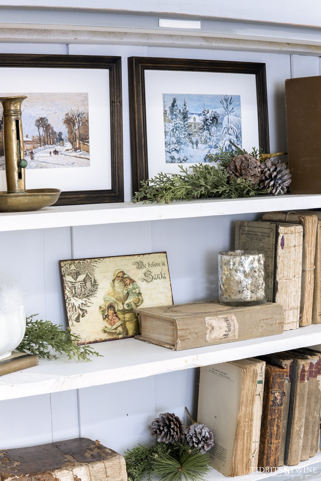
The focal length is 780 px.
narrower than 0.06 metres, the mercury glass votive holder? Return a boolean.
Answer: false
Depth reading at the mercury glass votive holder in metres? No need to be exact.
Answer: 1.3 metres
width check, the frosted pine cone near (275, 176) vs 0.13 metres: is it wider
Return a boolean.
Answer: false
How far is the pine sprig near (195, 185) from me, looking through this camera in metres? No need to be exact.
Answer: 1.3 metres
Is the white picture mat near (195, 86)'s width bigger than 0.33 metres? Return a boolean.
Answer: false
